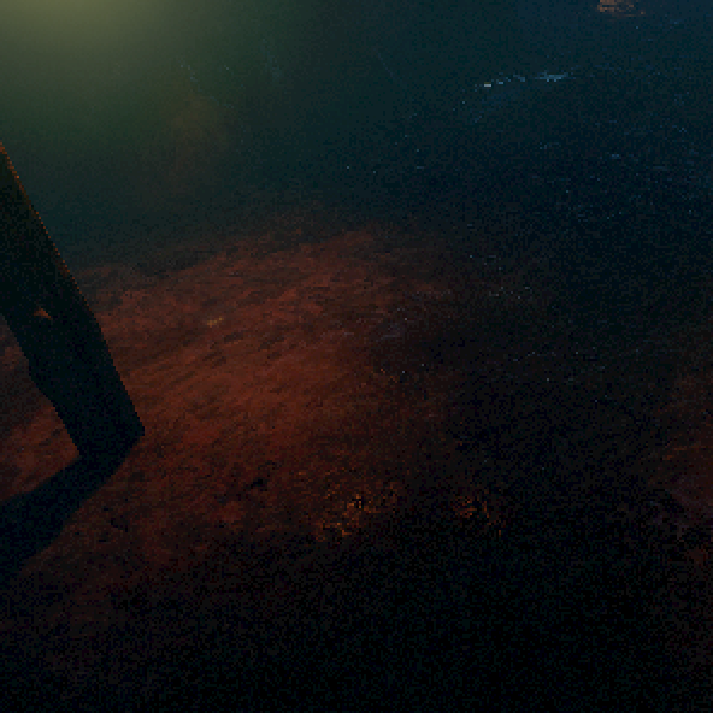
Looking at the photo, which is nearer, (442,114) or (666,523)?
(666,523)

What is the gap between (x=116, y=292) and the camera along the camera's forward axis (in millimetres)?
9417

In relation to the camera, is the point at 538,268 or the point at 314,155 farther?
the point at 314,155

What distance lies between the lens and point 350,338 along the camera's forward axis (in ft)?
25.2

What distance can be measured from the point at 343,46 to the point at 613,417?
8831mm

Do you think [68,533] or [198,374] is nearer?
[68,533]

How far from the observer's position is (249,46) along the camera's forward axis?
1213 cm

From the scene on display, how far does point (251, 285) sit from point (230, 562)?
4.09 metres

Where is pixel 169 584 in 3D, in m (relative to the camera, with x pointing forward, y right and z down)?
(5.61, -1.28, 1.64)

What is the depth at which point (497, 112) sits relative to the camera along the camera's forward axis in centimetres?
1222

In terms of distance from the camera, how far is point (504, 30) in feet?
47.2

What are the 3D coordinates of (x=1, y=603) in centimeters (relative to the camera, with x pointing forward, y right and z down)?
(579, -244, 178)

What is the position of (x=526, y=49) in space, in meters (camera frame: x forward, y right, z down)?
(14.71, 3.23, -5.53)

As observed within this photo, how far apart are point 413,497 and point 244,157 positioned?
707 centimetres

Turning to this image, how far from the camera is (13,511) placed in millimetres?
6645

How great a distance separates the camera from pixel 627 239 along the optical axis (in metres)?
8.28

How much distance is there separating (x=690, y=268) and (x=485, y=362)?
2.48 m

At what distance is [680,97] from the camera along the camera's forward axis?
12037mm

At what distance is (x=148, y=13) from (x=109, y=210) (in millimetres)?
2832

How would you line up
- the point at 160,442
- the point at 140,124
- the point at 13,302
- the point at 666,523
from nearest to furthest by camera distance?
the point at 666,523 < the point at 13,302 < the point at 160,442 < the point at 140,124

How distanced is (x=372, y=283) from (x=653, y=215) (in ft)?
10.8

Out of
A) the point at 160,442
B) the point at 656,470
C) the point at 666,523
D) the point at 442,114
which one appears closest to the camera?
the point at 666,523

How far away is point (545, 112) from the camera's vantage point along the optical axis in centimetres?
1210
